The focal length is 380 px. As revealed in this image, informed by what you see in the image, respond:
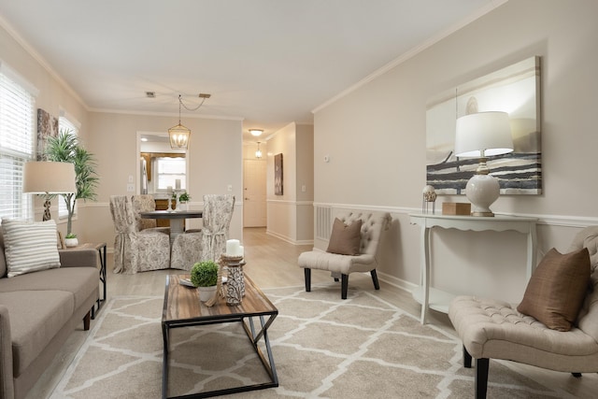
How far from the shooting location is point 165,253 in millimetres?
5426

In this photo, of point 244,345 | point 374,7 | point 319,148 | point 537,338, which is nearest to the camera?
point 537,338

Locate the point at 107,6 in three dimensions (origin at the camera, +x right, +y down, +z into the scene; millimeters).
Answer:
(-1522, -1541, 3066)

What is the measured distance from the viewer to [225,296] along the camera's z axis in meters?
2.29

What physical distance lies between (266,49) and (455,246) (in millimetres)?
2699

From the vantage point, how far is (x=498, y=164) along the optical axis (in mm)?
2990

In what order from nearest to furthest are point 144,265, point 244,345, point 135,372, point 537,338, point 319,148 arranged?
point 537,338, point 135,372, point 244,345, point 144,265, point 319,148

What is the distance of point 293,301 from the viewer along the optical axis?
12.2 ft

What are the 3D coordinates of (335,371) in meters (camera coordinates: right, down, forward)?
(0.22, 1.01, 2.26)

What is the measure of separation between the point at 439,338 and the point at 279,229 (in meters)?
6.50

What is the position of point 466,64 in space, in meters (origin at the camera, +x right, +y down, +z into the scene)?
(1.48, -1.19, 3.39)

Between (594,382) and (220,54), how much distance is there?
4.09m

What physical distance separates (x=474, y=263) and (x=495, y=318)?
136 centimetres

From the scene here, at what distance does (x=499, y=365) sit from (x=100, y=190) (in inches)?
260

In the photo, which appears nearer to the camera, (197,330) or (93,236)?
(197,330)

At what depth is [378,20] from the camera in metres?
3.32

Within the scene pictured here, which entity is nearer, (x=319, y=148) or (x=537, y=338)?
(x=537, y=338)

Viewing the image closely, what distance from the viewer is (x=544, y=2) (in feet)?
8.81

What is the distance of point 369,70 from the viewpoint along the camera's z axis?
4.68 meters

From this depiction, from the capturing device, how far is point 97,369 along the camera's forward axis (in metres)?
2.27

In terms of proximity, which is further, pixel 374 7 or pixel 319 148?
pixel 319 148

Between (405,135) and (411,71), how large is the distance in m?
0.69

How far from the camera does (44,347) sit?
184 centimetres
